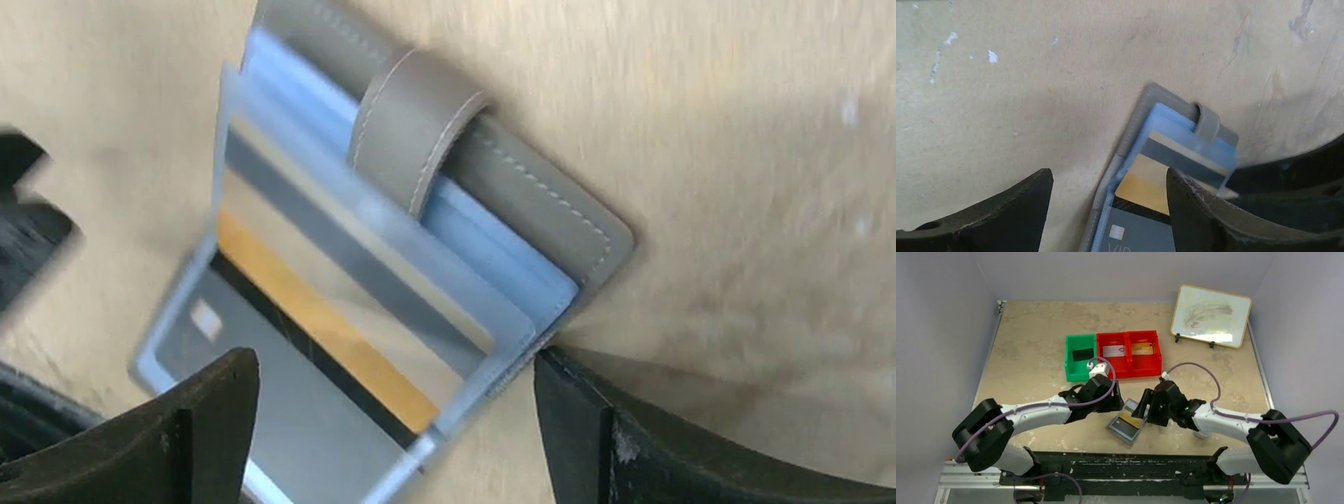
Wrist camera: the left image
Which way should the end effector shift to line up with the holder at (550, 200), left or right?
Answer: right
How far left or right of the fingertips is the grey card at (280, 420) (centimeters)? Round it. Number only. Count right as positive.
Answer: -4
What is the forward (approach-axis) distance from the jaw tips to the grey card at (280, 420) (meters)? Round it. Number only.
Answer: 0.01
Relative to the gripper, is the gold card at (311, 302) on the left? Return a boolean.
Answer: True
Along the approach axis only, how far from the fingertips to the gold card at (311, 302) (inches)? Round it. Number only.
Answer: 1
